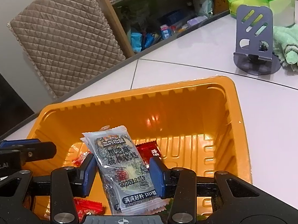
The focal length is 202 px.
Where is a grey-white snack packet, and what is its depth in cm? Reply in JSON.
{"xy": [123, 167], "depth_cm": 13.6}
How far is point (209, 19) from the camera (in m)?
0.430
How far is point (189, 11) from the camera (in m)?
1.034
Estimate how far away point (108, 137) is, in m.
0.156
